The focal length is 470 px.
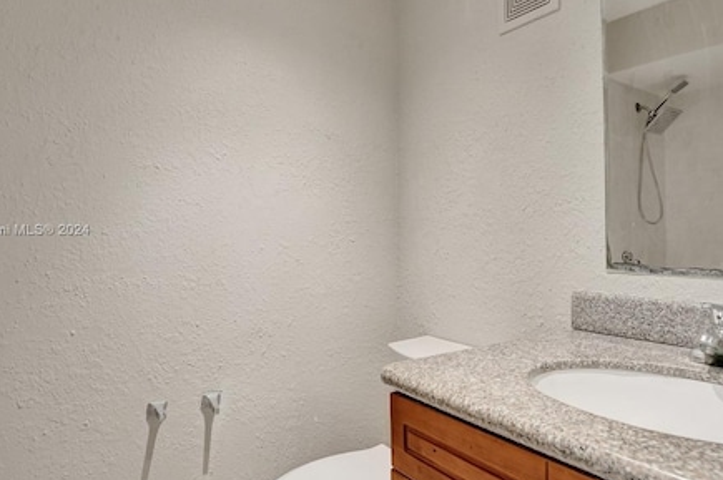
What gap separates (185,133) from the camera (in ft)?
5.32

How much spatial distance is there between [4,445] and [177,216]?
30.0 inches

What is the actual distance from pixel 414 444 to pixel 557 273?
28.0 inches

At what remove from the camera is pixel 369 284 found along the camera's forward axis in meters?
1.98

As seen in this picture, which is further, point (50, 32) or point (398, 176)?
point (398, 176)

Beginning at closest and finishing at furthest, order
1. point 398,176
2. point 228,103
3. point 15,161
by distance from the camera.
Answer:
point 15,161, point 228,103, point 398,176

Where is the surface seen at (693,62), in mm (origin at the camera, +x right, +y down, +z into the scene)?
(790, -422, 1043)

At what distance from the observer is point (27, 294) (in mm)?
1430

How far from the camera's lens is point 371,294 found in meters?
1.98

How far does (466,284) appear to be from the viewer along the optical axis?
5.53ft

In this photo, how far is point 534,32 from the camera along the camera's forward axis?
55.7 inches

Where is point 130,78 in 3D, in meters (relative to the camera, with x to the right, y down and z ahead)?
(-0.71, -0.50, 1.55)

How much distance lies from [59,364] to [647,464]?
59.8 inches

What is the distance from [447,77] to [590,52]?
1.97 feet

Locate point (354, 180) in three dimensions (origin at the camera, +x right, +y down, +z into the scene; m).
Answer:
(-0.02, -0.25, 1.94)

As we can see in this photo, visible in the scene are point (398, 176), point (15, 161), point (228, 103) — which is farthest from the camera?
point (398, 176)

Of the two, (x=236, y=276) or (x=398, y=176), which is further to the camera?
(x=398, y=176)

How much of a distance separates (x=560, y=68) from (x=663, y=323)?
0.77 metres

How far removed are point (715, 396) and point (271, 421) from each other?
141 cm

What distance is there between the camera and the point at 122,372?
5.06ft

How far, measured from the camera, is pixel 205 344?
1660 mm

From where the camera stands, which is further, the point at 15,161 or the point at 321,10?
the point at 321,10

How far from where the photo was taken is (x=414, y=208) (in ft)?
6.37
